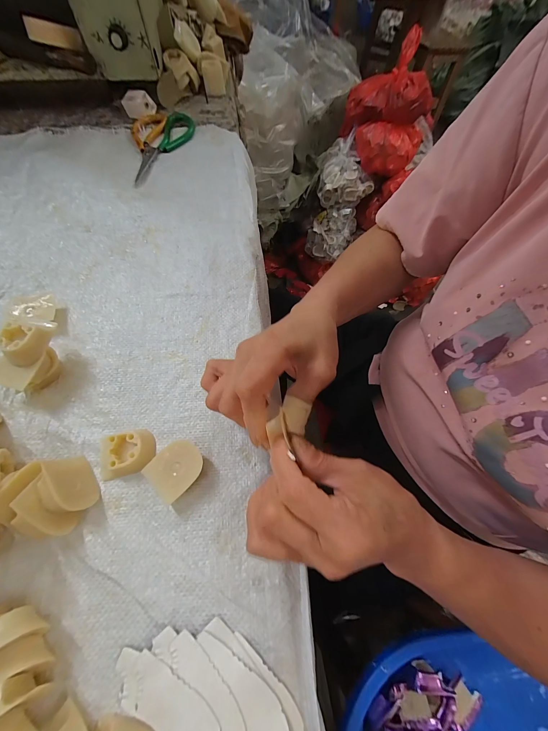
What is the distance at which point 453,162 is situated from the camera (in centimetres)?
21.7

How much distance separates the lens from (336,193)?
1.02 m

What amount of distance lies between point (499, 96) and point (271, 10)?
4.080ft

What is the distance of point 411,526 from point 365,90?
4.319 feet

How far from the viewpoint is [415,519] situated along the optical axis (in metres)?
0.17

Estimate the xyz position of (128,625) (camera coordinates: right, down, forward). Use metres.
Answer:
(-0.107, 0.190, 0.200)

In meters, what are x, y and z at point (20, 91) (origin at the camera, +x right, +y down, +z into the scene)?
(-0.439, -0.475, 0.473)

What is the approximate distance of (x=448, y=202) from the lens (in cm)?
22.0

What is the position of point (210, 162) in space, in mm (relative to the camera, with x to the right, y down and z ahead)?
(-100, -321, 432)

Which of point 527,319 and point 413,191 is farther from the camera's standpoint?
point 413,191

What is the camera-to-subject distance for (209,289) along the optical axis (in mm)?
331

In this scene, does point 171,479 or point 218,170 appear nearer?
point 171,479

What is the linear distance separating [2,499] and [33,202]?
416mm

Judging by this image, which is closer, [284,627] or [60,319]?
[284,627]

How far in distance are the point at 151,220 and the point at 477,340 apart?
1.327 ft

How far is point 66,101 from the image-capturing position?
0.49 m

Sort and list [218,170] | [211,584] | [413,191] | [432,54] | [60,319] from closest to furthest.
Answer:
[211,584] < [413,191] < [60,319] < [218,170] < [432,54]

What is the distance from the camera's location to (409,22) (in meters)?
1.49

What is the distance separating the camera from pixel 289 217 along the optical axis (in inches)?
45.23

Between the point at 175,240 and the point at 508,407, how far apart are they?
1.296 feet

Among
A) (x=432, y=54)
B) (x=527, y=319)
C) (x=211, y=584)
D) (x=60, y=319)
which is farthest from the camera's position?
(x=432, y=54)

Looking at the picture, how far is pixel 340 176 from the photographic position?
101.5 cm

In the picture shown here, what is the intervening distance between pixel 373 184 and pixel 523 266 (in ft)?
3.51
